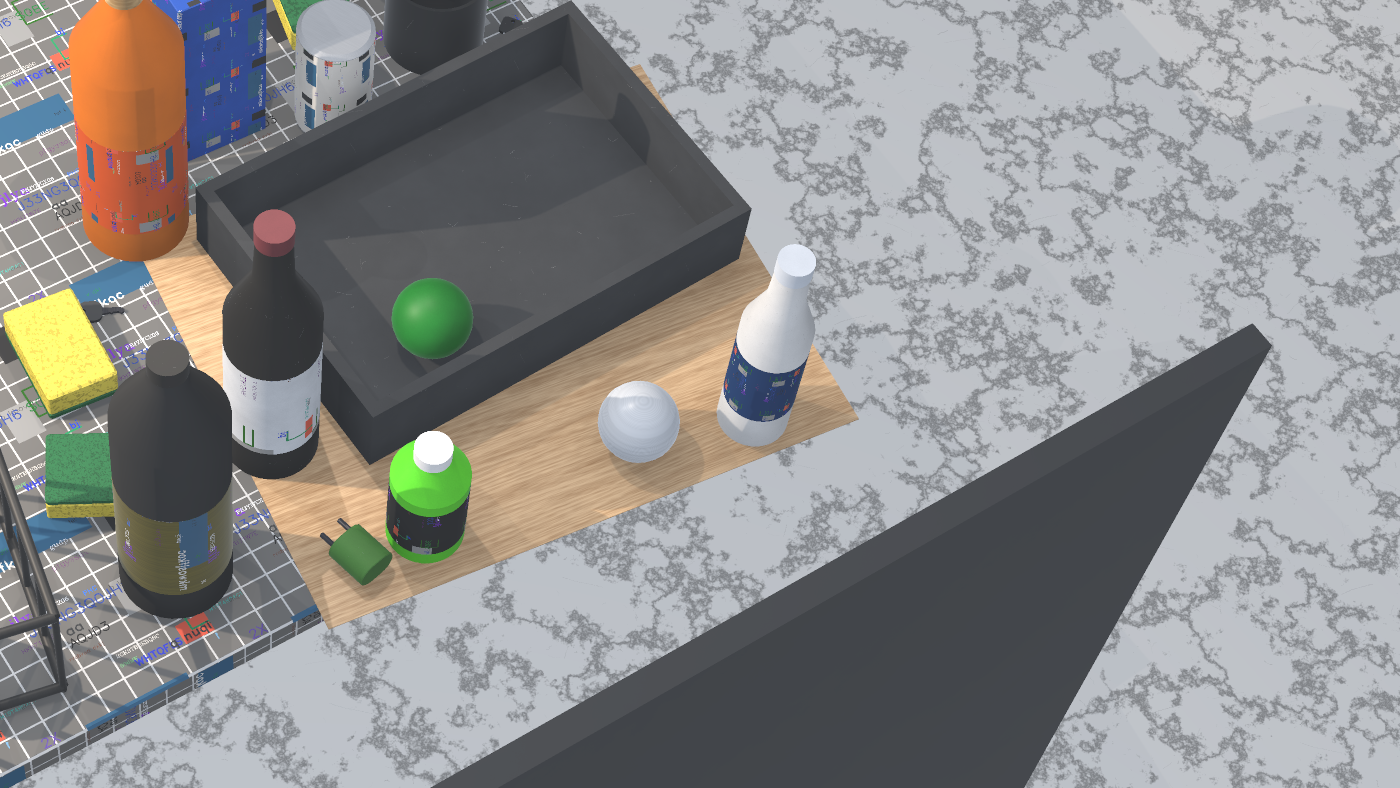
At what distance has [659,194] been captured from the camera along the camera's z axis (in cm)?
251.2

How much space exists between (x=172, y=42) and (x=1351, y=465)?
5.361ft

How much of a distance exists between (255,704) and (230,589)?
29.52 inches

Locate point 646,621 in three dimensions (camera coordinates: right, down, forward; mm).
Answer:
(-57, 244, 3099)

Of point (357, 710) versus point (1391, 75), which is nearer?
point (357, 710)

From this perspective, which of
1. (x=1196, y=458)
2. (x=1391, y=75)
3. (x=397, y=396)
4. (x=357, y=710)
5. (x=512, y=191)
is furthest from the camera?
(x=1391, y=75)

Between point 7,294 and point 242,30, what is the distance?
0.291m

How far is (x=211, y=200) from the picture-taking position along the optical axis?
7.743 feet

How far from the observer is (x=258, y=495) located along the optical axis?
2.310m

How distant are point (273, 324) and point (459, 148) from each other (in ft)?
1.354

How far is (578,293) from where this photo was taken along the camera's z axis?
7.744 ft

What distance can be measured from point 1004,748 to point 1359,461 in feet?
3.780

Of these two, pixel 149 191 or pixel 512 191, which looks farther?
pixel 512 191

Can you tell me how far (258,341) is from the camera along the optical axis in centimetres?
215.4

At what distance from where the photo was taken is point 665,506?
3.176 meters

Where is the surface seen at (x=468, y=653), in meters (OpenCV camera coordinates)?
(-0.244, 0.274, 3.051)

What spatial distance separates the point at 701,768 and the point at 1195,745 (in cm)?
136.6

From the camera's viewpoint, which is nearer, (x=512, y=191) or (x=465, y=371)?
(x=465, y=371)

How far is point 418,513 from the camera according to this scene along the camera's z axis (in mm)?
2230

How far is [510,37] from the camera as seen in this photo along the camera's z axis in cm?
248.9

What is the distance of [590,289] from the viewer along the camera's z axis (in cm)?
236.4

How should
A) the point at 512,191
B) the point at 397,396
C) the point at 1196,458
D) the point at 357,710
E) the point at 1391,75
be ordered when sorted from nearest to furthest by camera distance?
the point at 1196,458
the point at 397,396
the point at 512,191
the point at 357,710
the point at 1391,75

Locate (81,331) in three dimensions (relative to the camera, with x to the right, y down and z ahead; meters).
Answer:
(-0.498, -0.050, 2.330)
